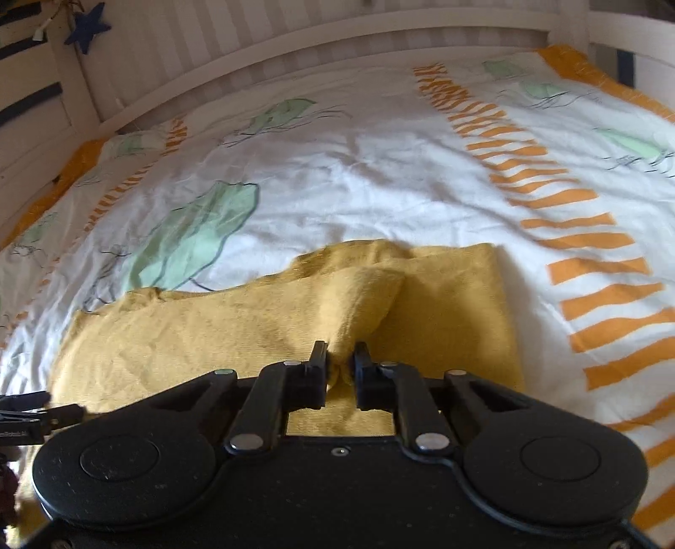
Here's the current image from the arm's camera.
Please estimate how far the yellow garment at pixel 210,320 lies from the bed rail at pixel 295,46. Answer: 946mm
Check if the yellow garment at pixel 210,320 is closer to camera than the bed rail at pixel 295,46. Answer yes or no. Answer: yes
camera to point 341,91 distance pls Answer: 729mm
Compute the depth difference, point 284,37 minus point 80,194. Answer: 147mm
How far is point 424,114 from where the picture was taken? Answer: 481mm
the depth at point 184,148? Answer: 783mm
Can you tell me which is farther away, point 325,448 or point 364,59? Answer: point 364,59
